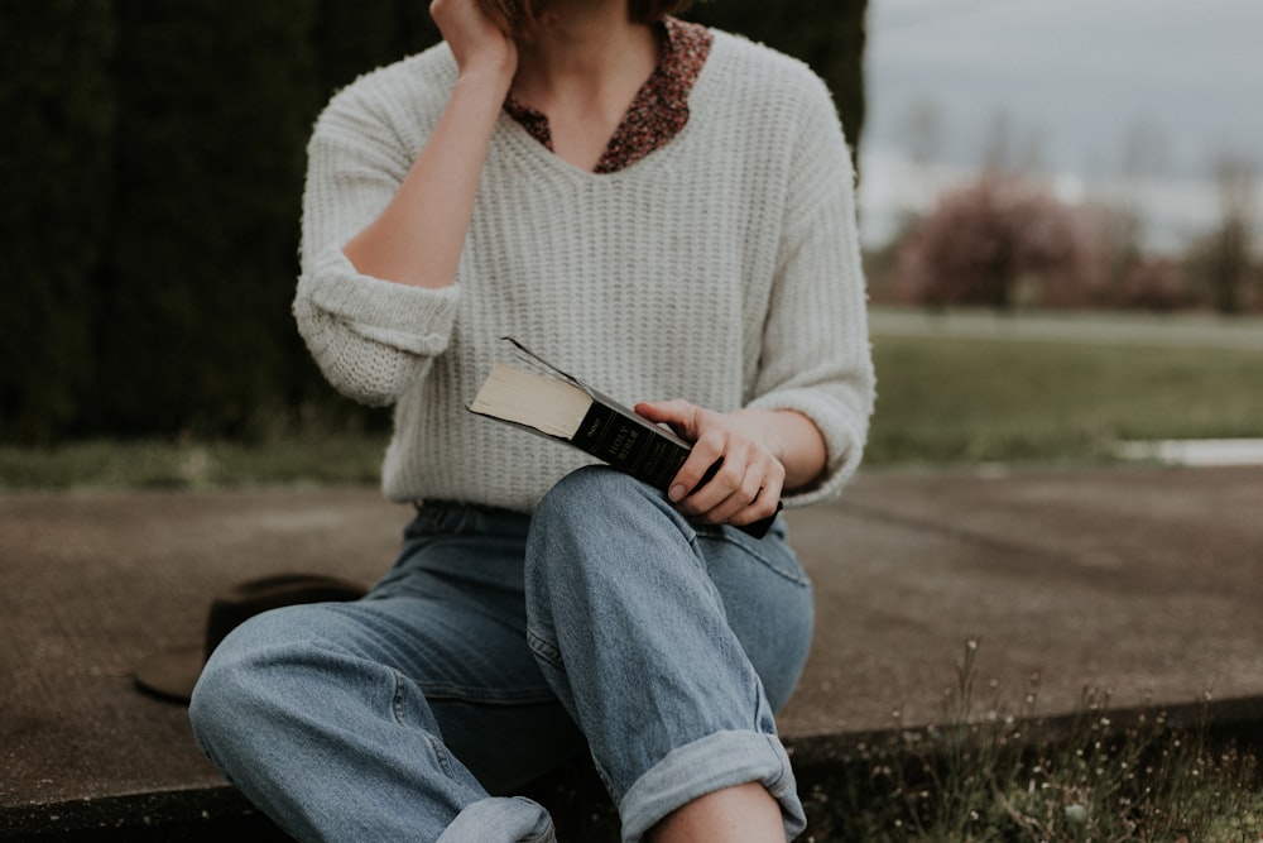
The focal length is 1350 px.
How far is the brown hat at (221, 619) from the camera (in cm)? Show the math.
Edge pixels: (139, 690), (327, 575)
Actual size ~ 34.8 cm
Size in the image = sqrt((327 - 139)**2 + (690 - 575)**2) = 220 px
Distance = focal length * actual size / size in the image = 1350 * 34.8 / 220 = 213.5 cm
